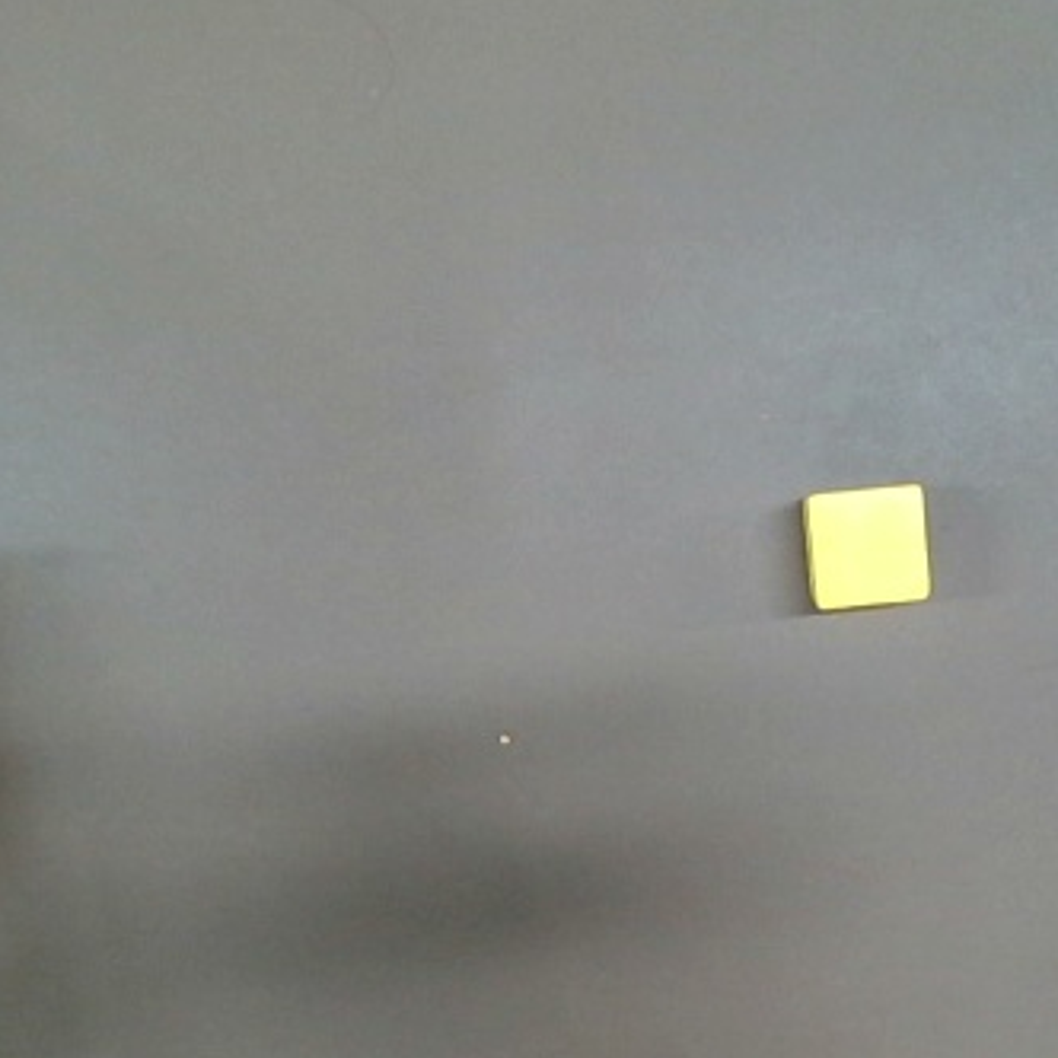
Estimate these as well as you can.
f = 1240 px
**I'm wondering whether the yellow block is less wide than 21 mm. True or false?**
False

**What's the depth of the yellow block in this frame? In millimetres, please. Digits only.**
528

